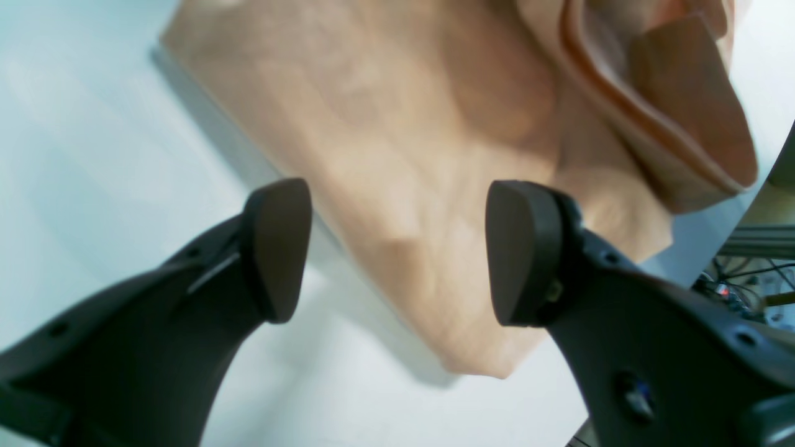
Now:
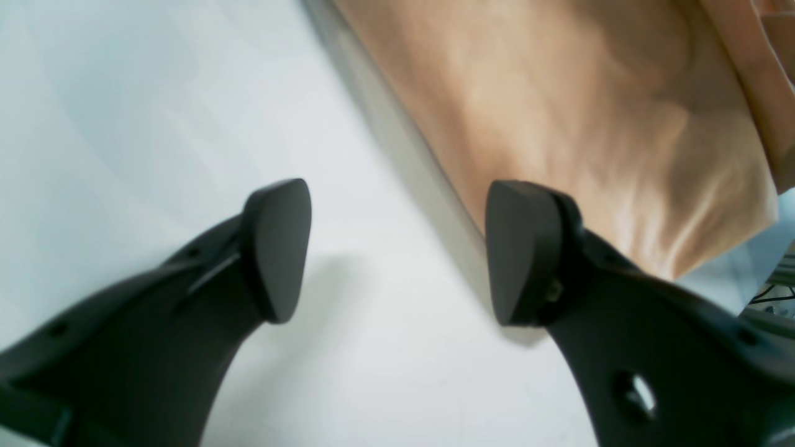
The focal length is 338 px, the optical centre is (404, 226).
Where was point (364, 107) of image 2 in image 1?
[248, 180]
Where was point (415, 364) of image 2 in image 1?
[330, 423]
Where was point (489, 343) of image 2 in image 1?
[403, 391]
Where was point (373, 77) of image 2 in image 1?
[253, 151]
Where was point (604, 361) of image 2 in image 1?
on the gripper
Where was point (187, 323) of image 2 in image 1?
on the gripper
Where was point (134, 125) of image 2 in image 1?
[18, 229]
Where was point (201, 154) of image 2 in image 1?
[88, 248]
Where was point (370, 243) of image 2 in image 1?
hidden
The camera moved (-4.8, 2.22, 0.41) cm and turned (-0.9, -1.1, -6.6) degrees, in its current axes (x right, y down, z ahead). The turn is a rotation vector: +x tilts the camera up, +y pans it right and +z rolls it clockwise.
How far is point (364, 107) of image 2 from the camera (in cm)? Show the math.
Same point in image 1: (248, 180)
Lens distortion: small
Without the rotation = (248, 180) rotated by (0.9, 1.1, 6.6) degrees = (262, 158)
Parallax in x = 262 - 364 = -102 px
Pixels from centre = 262 - 404 = -142 px
Depth = (focal length × move right - pixels from centre × move ahead) / parallax = (338 × (-4.8) - (-142) × 0.41) / (-102) = (-1622.4 - (-58.22)) / (-102) = -1564.18 / (-102) = 15.3 cm
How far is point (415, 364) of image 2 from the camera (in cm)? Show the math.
Same point in image 1: (330, 423)
Lens distortion: small
Without the rotation = (330, 423) rotated by (0.9, 1.1, 6.6) degrees = (316, 406)
Parallax in x = 316 - 415 = -99 px
Pixels from centre = 316 - 404 = -88 px
Depth = (focal length × move right - pixels from centre × move ahead) / parallax = (338 × (-4.8) - (-88) × 0.41) / (-99) = (-1622.4 - (-36.08)) / (-99) = -1586.32 / (-99) = 16.0 cm
